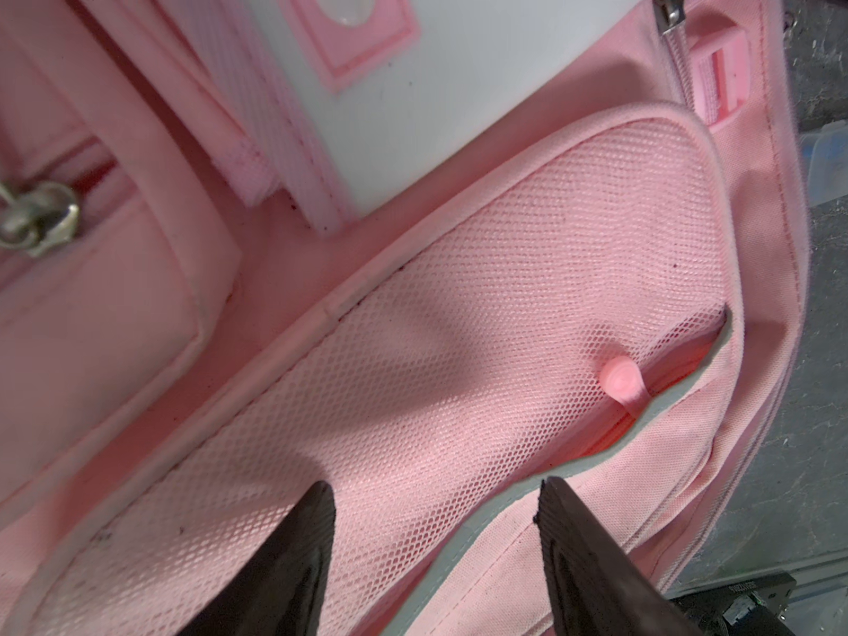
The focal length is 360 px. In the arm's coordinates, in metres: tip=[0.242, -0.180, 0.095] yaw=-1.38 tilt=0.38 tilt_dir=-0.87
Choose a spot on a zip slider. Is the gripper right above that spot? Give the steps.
Zip slider: pixel (37, 226)
Going straight down, the gripper lands at: (421, 476)
Offset right in the picture ≈ -0.070 m
Offset up in the picture ≈ 0.070 m
Picture right, in the arm's axes = (cos(yaw), sin(yaw)) = (cos(-1.38), sin(-1.38)) = (0.190, -0.982)
Picture up, in the arm's axes = (-sin(yaw), cos(yaw)) = (0.982, 0.190)
Move = offset right × picture right + offset up × picture up = -0.070 × (0.190, -0.982) + 0.070 × (0.982, 0.190) = (0.055, 0.082) m
Target = tip + move = (0.242, -0.180) + (0.055, 0.082) = (0.297, -0.098) m
Length of the move = √(0.055² + 0.082²) = 0.099 m
Lined up (within 0.02 m)? 0.099 ≥ 0.02, so no
